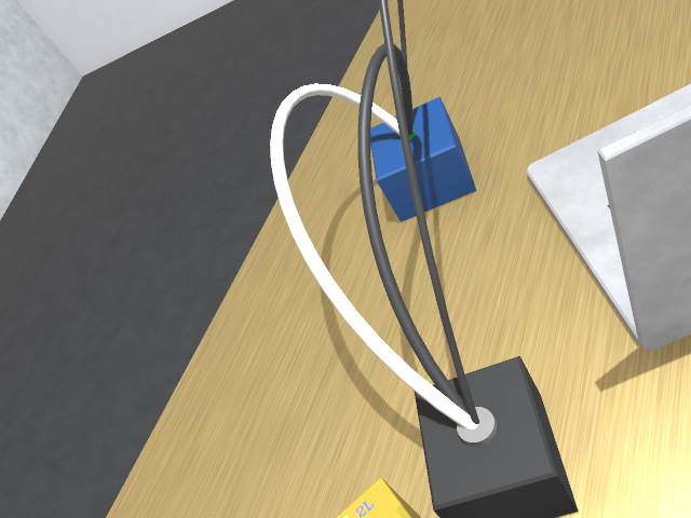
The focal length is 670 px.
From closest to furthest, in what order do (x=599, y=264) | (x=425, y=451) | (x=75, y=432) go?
(x=425, y=451), (x=599, y=264), (x=75, y=432)

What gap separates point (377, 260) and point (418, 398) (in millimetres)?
105

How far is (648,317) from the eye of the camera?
43.7cm

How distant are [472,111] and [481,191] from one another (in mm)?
136

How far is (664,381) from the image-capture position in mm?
458

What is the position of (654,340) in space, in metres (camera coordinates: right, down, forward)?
(0.214, 0.056, 0.464)

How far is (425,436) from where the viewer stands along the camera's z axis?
448 millimetres

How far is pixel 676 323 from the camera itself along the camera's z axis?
45.2cm

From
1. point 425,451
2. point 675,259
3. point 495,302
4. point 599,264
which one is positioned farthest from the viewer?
point 495,302

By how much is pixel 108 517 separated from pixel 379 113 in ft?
1.498

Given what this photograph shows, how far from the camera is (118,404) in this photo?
179.3 cm

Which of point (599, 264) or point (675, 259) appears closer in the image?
point (675, 259)

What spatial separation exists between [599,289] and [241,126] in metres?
2.133

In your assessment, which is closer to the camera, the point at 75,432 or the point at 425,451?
the point at 425,451

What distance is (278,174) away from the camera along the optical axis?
1.663 ft

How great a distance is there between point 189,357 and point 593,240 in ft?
4.614

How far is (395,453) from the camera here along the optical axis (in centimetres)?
51.8

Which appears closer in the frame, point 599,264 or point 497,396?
point 497,396

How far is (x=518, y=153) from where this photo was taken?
0.676 m

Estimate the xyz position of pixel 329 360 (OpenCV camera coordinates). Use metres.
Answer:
(-0.014, 0.093, 0.612)

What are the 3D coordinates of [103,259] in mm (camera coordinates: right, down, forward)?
(-847, 2, 2343)

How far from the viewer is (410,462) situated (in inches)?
19.98

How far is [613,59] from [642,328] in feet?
1.213
